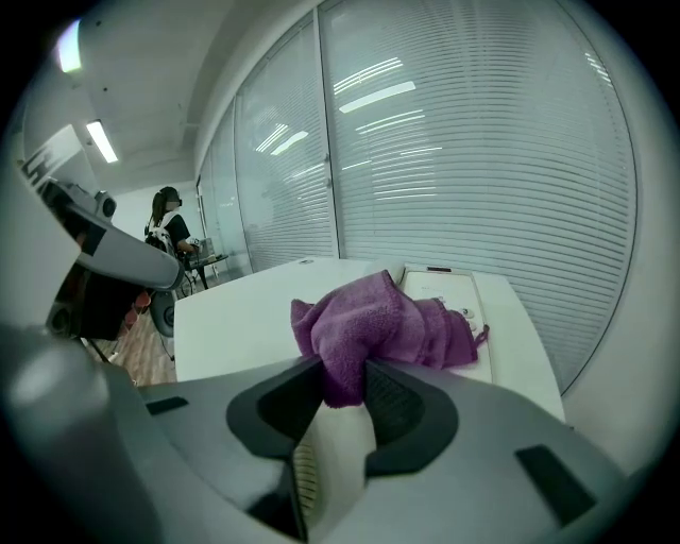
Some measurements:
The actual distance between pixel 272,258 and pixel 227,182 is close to 110 cm.
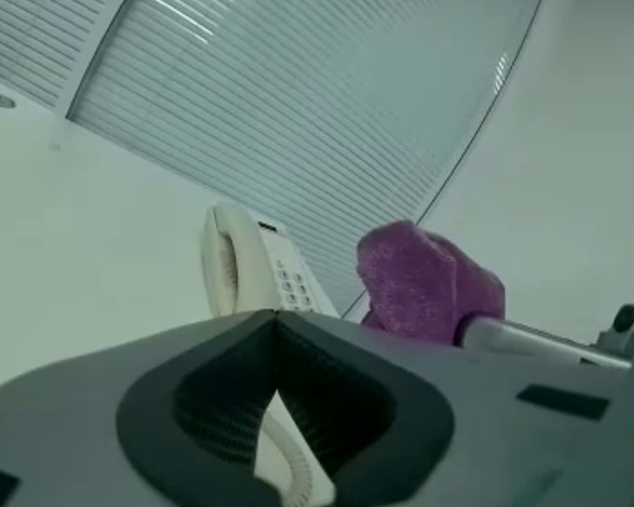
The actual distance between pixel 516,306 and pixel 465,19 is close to 88 cm.
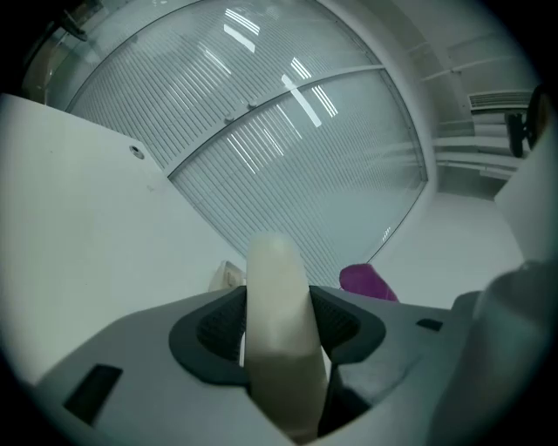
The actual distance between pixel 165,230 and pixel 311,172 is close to 58 cm.
